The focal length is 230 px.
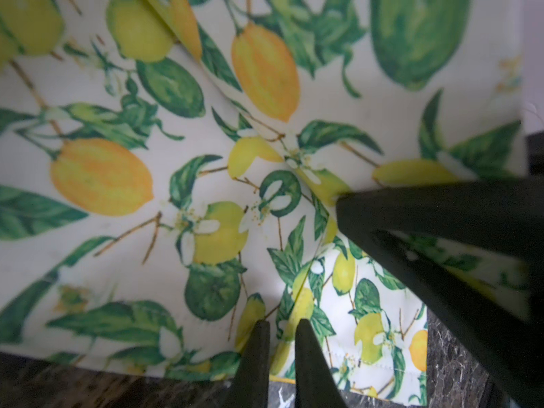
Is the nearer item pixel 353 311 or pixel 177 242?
pixel 177 242

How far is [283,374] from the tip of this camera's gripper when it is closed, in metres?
0.02

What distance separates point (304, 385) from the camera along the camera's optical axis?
6.4 centimetres

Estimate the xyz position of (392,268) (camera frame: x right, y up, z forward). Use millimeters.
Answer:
(42, -21, 78)

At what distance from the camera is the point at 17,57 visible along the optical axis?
6.3 centimetres

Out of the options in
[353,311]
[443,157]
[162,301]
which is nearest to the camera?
[443,157]

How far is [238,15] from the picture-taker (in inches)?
2.45

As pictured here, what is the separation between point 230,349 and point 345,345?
6.1cm

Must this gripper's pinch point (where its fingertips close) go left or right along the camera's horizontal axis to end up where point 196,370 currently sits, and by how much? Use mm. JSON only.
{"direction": "left", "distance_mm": 30}

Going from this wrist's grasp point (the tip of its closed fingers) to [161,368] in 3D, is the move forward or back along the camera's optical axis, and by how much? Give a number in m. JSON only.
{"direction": "back", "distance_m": 0.017}

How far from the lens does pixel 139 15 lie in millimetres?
76

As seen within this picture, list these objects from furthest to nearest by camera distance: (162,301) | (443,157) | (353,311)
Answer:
(353,311)
(162,301)
(443,157)

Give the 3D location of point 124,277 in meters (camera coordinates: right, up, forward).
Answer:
(-0.044, -0.021, 0.071)

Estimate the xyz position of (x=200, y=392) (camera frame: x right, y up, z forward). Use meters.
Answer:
(-0.026, -0.065, 0.085)

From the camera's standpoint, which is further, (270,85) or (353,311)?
(353,311)

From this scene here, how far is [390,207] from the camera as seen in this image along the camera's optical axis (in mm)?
64

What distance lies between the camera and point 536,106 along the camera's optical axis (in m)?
0.37

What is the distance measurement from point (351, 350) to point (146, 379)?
0.295 ft

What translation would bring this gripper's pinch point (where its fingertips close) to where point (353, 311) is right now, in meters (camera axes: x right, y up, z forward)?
(0.039, -0.001, 0.022)

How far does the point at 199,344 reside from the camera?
80mm

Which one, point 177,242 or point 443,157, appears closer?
point 443,157

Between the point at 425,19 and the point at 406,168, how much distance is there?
0.03 m

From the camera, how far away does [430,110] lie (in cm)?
5.1

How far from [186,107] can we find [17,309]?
0.07 meters

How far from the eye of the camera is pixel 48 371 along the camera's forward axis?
6.5 cm

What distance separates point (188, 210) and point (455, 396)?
0.28m

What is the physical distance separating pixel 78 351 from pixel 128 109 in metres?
0.07
